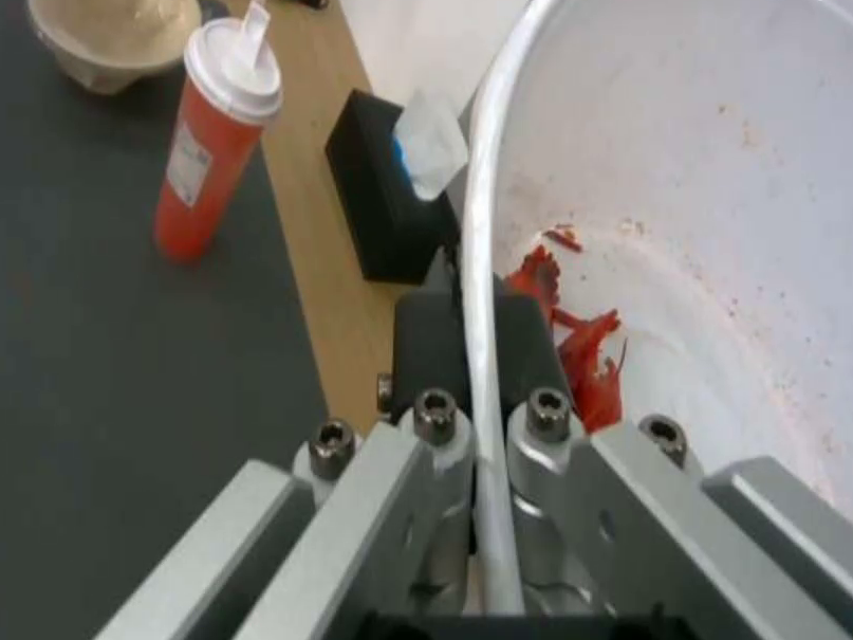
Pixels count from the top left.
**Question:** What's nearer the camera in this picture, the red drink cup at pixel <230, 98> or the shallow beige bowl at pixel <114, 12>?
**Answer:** The red drink cup.

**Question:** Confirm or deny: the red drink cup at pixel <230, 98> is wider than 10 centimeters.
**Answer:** No.

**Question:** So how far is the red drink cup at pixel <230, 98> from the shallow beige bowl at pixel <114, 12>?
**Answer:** 32 centimeters.

